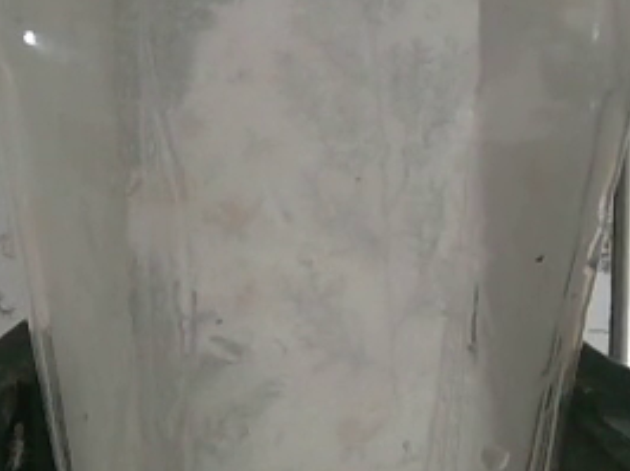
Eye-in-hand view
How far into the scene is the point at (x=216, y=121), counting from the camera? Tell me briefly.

Seen from the camera, the point at (x=216, y=121) lies at a depth of 7.7 centimetres.

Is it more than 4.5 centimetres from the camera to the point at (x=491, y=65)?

yes

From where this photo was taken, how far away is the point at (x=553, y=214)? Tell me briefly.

In camera coordinates, the point at (x=553, y=214) has a depth of 8.2 centimetres.

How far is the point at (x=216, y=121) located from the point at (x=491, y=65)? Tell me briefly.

The distance separating the point at (x=216, y=121) and the point at (x=491, y=65) is roughly 2.3 centimetres.

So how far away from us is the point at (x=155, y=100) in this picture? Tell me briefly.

The distance from the camera to the point at (x=155, y=100) is 7.7 centimetres.

